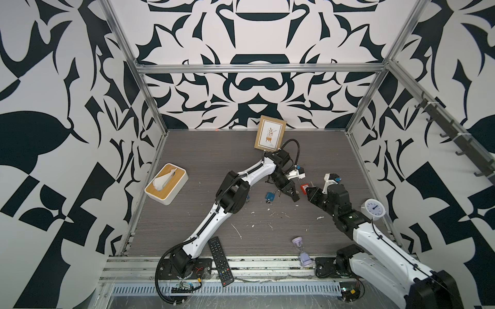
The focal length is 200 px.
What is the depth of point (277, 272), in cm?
75.2
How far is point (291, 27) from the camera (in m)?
0.830
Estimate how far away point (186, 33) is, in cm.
83.8
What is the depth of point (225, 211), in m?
0.668
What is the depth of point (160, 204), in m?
0.925
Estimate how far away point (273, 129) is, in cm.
107.8
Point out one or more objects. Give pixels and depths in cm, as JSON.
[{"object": "purple hourglass timer", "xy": [305, 261], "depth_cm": 74.7}, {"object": "black remote control", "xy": [225, 275], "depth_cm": 73.0}, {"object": "white cable duct", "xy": [138, 289], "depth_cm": 71.4}]
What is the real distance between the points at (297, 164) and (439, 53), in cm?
65.5
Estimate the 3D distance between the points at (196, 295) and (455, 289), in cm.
72.5
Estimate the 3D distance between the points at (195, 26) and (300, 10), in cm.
43.5
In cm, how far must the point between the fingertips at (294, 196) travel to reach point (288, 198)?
3.1
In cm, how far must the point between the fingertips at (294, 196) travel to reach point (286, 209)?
7.4
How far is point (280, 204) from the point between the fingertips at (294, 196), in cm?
7.5
